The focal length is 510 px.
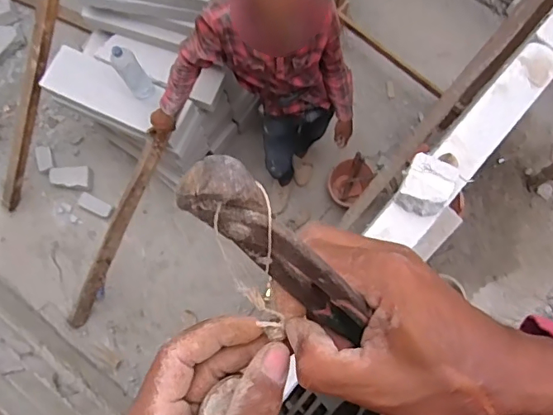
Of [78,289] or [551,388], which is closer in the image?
[551,388]

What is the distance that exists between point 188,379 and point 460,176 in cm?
67.7

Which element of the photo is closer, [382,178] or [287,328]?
[287,328]

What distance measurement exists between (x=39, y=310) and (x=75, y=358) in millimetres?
300

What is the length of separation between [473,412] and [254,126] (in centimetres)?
252.4

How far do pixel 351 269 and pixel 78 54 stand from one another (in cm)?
217.5

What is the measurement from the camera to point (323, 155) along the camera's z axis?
2.639m

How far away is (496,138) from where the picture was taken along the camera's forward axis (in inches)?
33.36

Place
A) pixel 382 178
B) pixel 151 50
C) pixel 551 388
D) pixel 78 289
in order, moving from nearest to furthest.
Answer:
pixel 551 388
pixel 382 178
pixel 151 50
pixel 78 289

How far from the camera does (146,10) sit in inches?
76.37

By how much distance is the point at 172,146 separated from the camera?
2.046 m

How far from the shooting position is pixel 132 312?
2.585 m

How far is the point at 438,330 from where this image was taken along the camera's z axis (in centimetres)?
23.4

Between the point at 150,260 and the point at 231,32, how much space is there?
4.755 ft

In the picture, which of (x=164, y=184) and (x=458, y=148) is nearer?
(x=458, y=148)

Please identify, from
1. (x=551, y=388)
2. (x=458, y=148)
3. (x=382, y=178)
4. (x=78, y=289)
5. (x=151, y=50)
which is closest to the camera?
(x=551, y=388)

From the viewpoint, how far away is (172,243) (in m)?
2.676

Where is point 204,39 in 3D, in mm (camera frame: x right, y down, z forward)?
(-215, -506, 1533)

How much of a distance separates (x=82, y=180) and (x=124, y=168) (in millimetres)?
219

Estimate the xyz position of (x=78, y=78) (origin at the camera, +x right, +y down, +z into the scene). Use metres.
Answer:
(-0.823, -0.537, 2.157)

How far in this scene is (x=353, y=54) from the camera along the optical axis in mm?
2770

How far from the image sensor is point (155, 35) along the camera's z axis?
2.035m

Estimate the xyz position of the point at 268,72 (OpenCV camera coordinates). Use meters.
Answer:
(-0.026, -0.439, 1.646)
